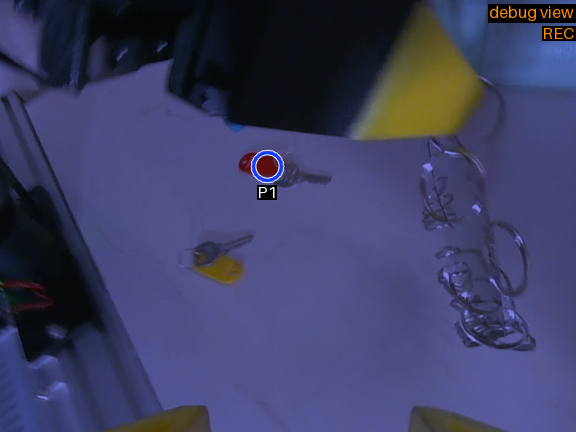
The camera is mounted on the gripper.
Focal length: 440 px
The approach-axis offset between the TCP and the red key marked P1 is 33.9 cm.
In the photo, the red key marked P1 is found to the left of the gripper.
